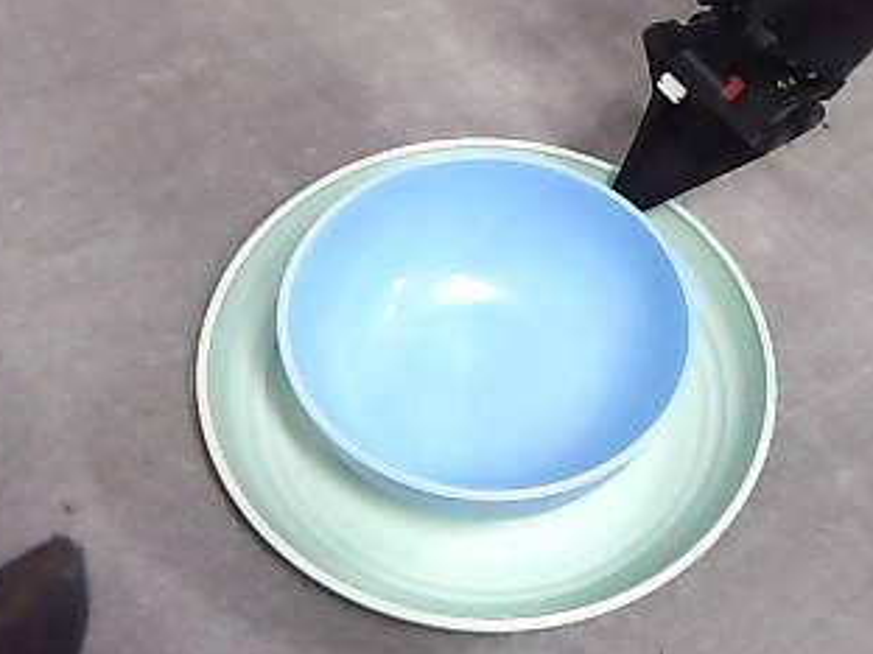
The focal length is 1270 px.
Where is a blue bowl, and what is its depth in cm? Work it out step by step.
Position in the image: (479, 314)
Edge pixels: (278, 329), (689, 329)
Apparent size = 689 − 278 = 411 px
Real size ≈ 14.3 cm
Distance = focal length × real size ÷ apparent size = 1270 × 14.3 ÷ 411 = 44.2 cm
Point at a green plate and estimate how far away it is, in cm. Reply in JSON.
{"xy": [443, 568], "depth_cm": 41.0}
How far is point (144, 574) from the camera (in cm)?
40.3
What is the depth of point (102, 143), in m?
0.513
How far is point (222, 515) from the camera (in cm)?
42.1
